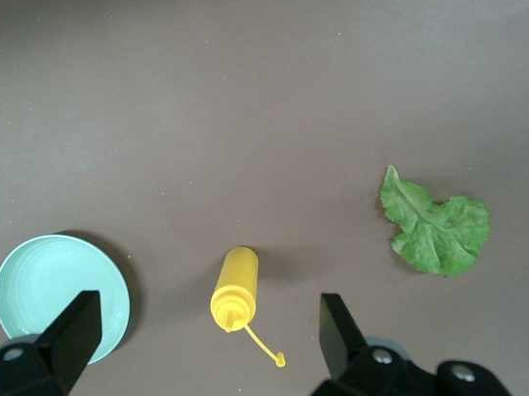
<question>In a horizontally flipped copy of this photo, which side of the leaf would the yellow squeeze bottle at 232,301 be on: right or left?</question>
<answer>Right.</answer>
<question>If the gripper ignored the item closer to the image's bottom edge, which of the leaf or the yellow squeeze bottle at 232,301 would it pick?</question>
<answer>The leaf.</answer>
<question>If the leaf and the yellow squeeze bottle at 232,301 are sorted by x with reverse=False, which ends up last, the yellow squeeze bottle at 232,301 or the leaf?</question>
<answer>The leaf.</answer>
